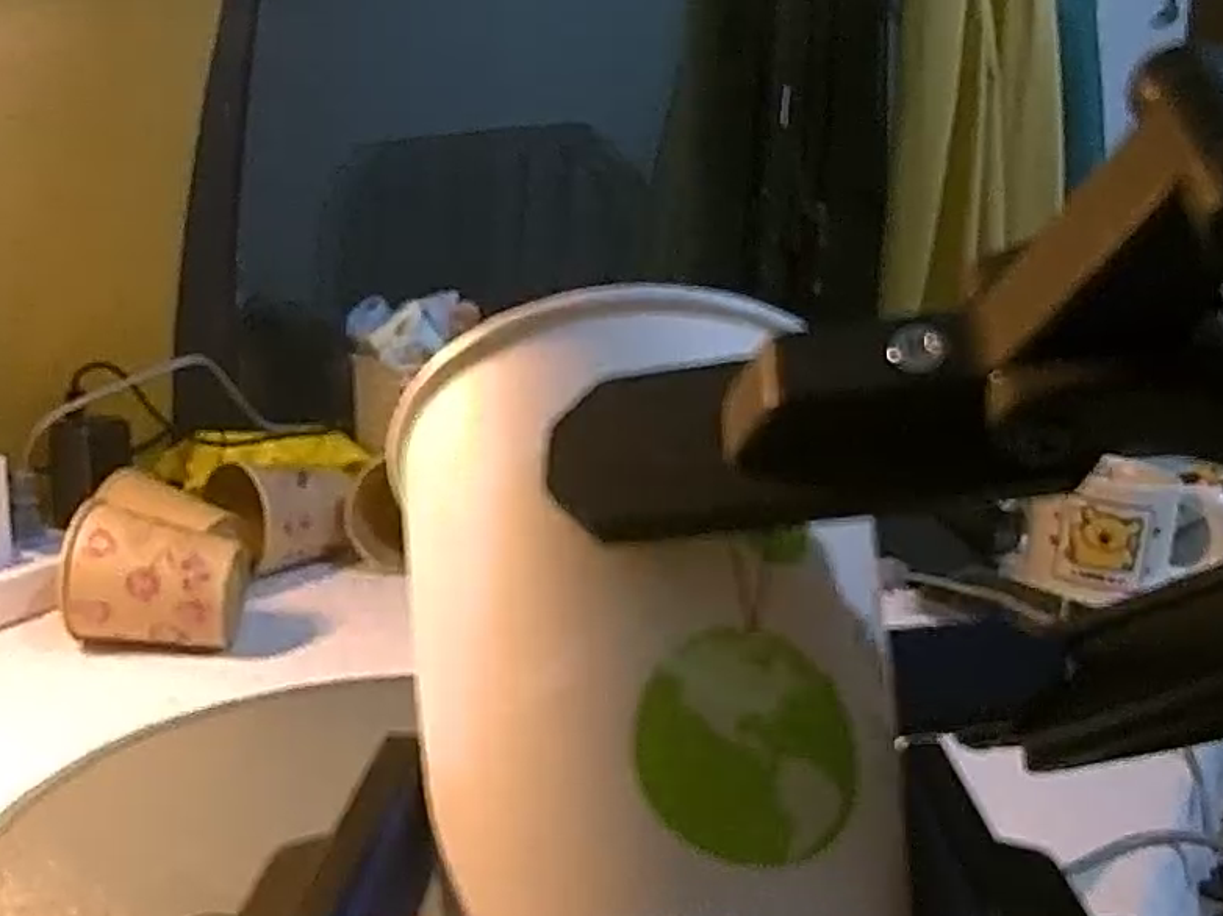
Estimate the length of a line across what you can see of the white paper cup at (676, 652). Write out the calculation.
True size ~ 5.3 cm
Opposite edges: (415, 685), (884, 626)
Size in the image = sqrt((884 - 415)**2 + (685 - 626)**2) = 473 px
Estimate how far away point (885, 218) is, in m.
1.199
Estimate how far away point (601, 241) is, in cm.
112.1
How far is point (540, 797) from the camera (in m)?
0.092
